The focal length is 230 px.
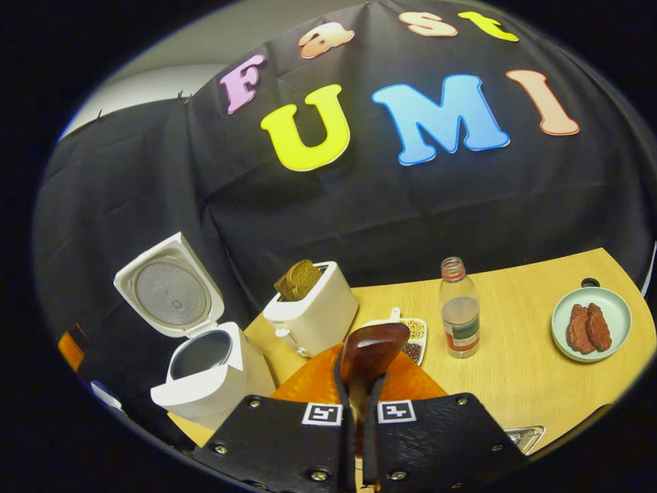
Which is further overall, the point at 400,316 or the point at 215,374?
the point at 400,316

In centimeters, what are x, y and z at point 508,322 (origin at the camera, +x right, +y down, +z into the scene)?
(34.1, 16.8, 29.6)

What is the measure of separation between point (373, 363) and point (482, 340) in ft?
1.196

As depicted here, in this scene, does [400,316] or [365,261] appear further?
[365,261]

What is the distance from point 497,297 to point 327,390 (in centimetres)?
47.0

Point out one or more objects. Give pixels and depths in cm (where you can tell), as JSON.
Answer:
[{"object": "wooden table", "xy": [533, 383]}, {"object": "capped water bottle", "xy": [460, 309]}, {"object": "pale green plate", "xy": [615, 316]}, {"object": "white toaster", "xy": [311, 316], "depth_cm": 42.2}]

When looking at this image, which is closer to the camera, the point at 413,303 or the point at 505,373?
the point at 505,373

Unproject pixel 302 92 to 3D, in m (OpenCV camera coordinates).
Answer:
(-0.114, -0.596, 0.579)

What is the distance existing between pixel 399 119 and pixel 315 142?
28.0 centimetres

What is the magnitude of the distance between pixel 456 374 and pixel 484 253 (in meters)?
0.469

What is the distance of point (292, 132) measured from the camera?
0.648m

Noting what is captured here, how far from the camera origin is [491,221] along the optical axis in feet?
1.714

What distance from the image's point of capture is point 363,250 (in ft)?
2.421

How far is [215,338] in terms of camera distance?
0.414 m

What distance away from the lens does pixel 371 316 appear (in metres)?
0.532

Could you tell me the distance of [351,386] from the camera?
0.292ft

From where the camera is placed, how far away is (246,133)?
27.01 inches

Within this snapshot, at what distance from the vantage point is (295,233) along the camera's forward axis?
2.639 feet
